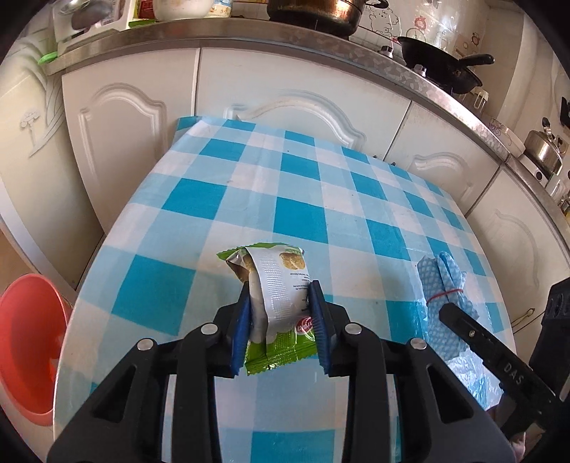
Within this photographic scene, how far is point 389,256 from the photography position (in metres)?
0.226

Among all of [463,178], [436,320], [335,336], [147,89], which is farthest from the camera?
[463,178]

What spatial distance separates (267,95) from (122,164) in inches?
15.43

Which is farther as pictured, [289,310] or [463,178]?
[463,178]

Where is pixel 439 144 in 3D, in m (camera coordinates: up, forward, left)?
(0.206, 0.383, -0.370)

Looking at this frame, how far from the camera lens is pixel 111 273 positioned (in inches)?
5.31

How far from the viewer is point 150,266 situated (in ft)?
0.495

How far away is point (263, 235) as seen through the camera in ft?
0.662

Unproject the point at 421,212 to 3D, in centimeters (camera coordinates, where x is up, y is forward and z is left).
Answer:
(3.4, 31.8, -23.8)

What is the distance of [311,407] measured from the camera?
111 millimetres

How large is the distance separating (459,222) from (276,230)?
0.413m

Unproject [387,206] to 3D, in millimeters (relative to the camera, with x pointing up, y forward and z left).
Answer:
(40, 297, -158)

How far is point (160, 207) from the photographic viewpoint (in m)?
0.192

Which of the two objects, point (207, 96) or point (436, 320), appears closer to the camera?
point (436, 320)

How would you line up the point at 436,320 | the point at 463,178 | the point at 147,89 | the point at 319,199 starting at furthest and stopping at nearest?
the point at 463,178 > the point at 147,89 > the point at 319,199 > the point at 436,320

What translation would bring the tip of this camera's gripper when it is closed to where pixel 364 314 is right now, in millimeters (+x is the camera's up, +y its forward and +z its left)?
(-36, 39, -72)

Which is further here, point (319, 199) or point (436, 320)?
point (319, 199)

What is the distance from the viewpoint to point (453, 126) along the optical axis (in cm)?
34.1

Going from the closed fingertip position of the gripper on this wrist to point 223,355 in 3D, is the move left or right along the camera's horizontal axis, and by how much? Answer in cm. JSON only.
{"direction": "left", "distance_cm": 2.1}

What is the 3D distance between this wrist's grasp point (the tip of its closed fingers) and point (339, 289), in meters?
0.074

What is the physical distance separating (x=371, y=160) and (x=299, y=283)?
371 mm

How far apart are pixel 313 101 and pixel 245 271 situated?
1.176 feet

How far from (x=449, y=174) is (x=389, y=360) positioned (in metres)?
0.590

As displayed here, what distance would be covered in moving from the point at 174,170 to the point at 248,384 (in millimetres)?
237

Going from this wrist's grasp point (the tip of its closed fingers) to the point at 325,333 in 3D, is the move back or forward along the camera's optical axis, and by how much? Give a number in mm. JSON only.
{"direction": "back", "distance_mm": 54}

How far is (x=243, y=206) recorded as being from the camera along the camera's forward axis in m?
0.221

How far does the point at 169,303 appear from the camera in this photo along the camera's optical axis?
0.449ft
